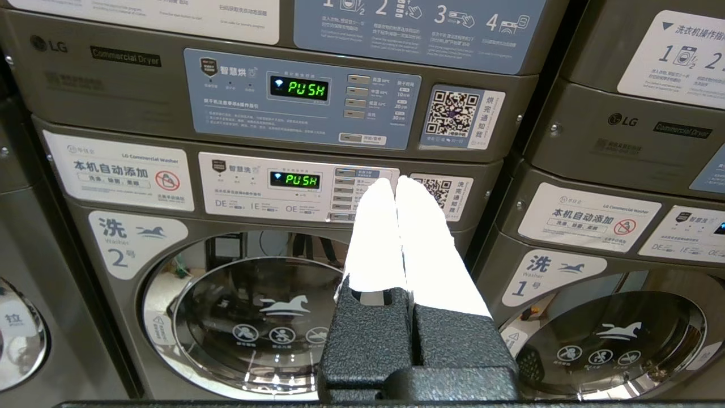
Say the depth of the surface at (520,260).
Roughly 646 millimetres from the viewpoint.
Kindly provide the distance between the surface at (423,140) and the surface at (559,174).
roughly 216 millimetres
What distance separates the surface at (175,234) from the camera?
Somewhere near 578 millimetres.
